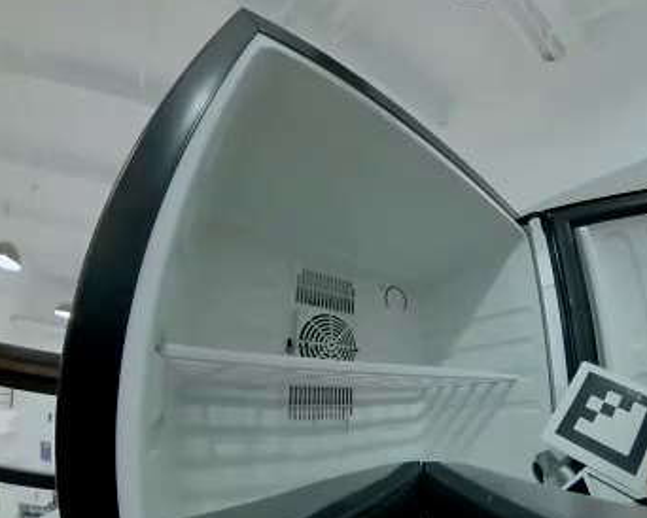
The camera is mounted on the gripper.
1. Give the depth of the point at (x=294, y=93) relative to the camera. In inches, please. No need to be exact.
That's 10 in.
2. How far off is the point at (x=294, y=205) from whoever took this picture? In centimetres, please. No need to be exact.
About 36 cm.
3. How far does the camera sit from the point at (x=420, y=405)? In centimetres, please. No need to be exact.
41 cm or so.
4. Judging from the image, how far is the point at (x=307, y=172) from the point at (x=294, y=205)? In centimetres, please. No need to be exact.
That's roughly 5 cm.
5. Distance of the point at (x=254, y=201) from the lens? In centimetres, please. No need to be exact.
Close to 35 cm.
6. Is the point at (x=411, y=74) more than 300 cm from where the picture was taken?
no
